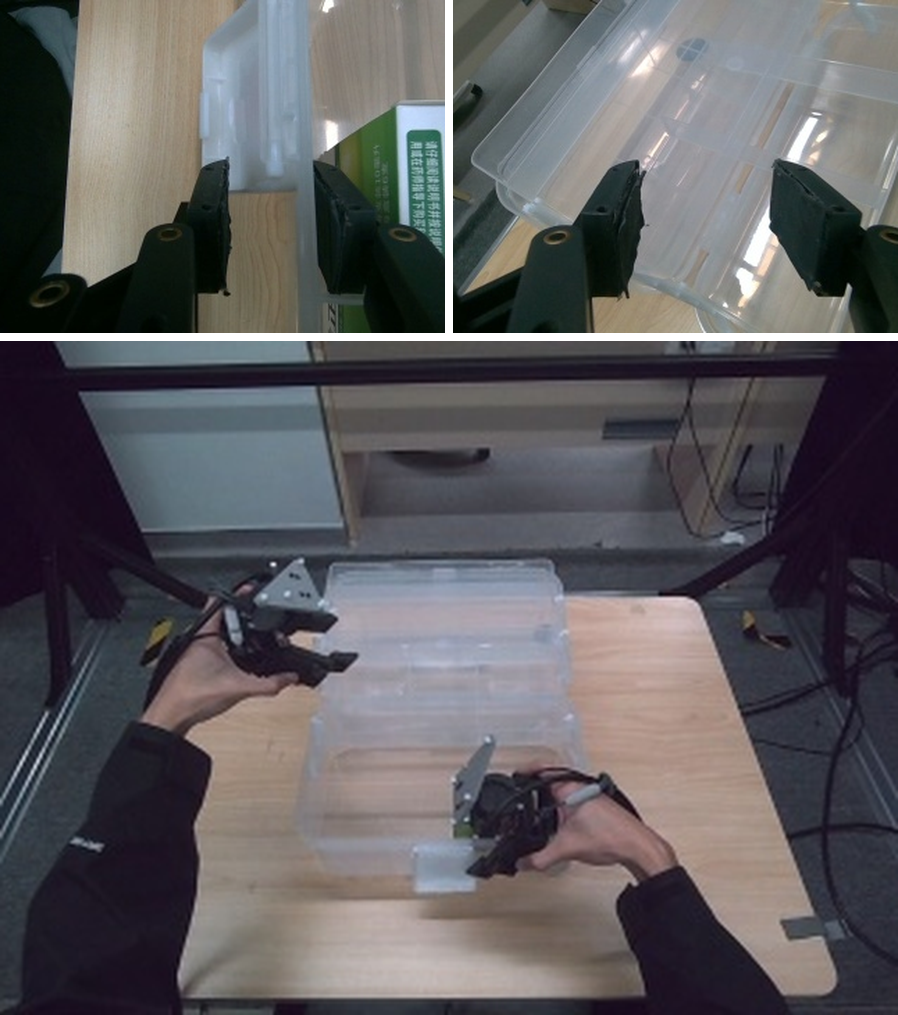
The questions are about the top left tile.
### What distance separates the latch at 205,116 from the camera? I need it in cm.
11.1 centimetres.

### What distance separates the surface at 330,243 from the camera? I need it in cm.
7.6 centimetres.

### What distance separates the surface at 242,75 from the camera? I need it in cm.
10.1 centimetres.

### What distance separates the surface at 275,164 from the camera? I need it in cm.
6.8 centimetres.

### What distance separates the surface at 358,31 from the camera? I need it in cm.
17.8 centimetres.

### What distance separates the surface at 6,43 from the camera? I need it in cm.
24.9 centimetres.

